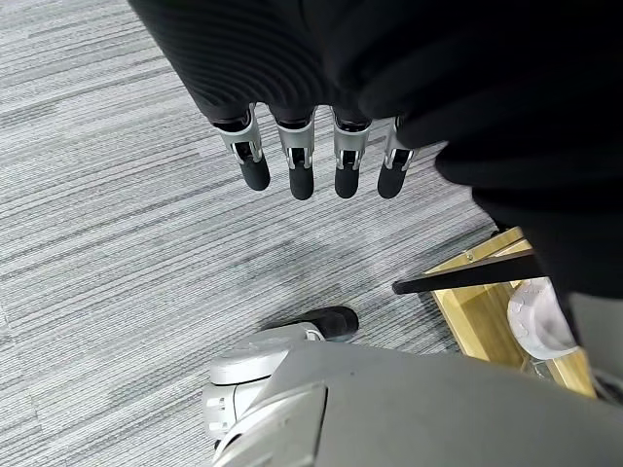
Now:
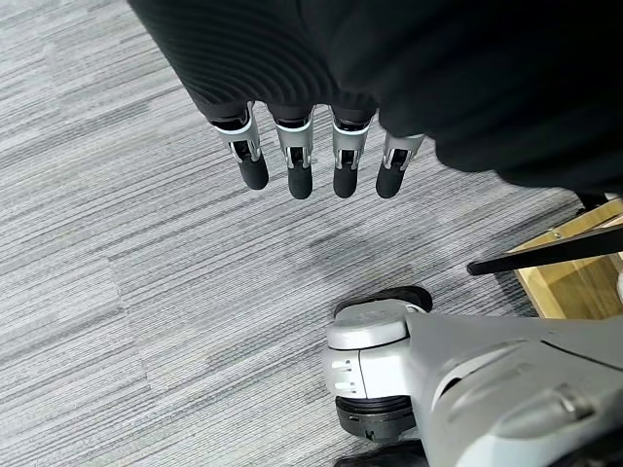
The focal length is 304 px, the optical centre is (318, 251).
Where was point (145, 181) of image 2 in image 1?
[45, 191]
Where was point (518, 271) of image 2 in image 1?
[434, 292]
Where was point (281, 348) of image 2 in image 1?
[197, 378]
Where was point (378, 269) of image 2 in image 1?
[306, 288]
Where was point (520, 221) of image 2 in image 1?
[441, 241]
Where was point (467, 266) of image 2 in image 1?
[392, 284]
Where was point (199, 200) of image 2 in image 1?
[108, 214]
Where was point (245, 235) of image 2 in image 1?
[161, 254]
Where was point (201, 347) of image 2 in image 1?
[104, 381]
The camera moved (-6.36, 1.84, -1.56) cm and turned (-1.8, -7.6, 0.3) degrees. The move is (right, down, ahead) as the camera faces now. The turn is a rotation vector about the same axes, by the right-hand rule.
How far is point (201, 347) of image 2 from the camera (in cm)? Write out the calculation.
In image 1: (104, 381)
Lens distortion: small
Corrected for the turn = (104, 381) rotated by (1.8, 7.6, -0.3) degrees = (162, 361)
Shift in x = 162 - 201 = -39 px
Pixels from centre = 162 - 318 = -156 px
Depth = (focal length * move right - pixels from centre * move ahead) / shift = (304 * (-6.36) - (-156) * (-1.56)) / (-39) = (-1933.44 - 243.36) / (-39) = -2176.8 / (-39) = 55.8 cm
